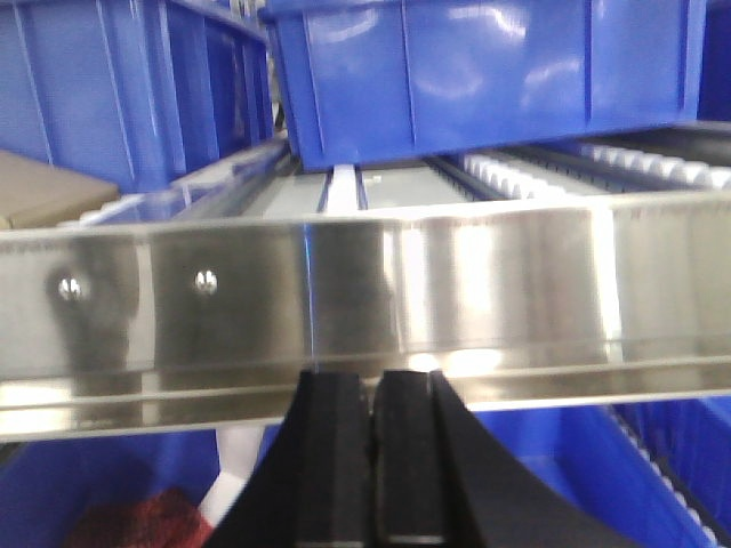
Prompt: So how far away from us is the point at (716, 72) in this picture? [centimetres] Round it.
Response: In this image, the depth of the point at (716, 72) is roughly 85 cm.

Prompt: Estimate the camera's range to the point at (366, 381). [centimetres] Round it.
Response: The camera is separated from the point at (366, 381) by 24 cm.

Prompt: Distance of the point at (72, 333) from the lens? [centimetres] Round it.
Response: Seen from the camera, the point at (72, 333) lies at a depth of 25 cm.

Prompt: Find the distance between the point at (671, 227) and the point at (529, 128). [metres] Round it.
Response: A straight line from the point at (671, 227) to the point at (529, 128) would be 0.38 m long.

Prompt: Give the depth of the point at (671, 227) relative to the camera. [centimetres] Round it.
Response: The point at (671, 227) appears at a camera distance of 24 cm.

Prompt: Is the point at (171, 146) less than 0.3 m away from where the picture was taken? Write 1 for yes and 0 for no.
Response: 0

